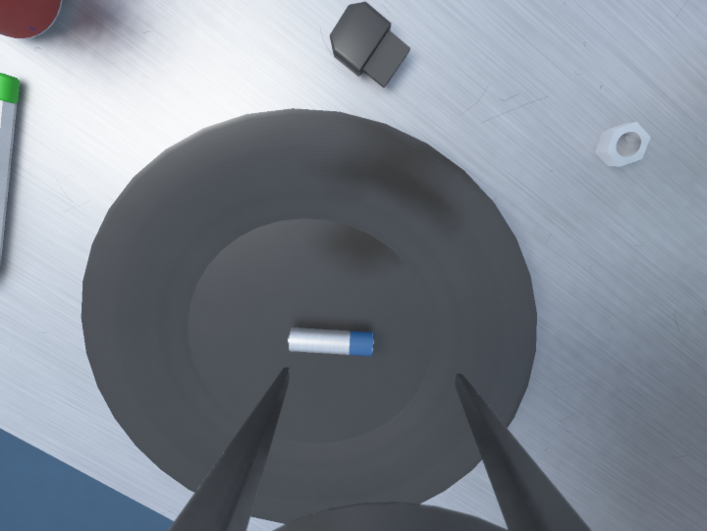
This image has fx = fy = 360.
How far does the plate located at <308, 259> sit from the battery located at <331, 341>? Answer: 0.050m
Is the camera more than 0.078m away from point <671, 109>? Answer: yes
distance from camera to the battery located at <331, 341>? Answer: 0.214m
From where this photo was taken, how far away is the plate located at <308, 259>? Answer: 0.215m
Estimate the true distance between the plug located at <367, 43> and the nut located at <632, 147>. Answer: 0.149m
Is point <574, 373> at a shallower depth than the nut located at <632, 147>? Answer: no
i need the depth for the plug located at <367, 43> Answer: 0.177m
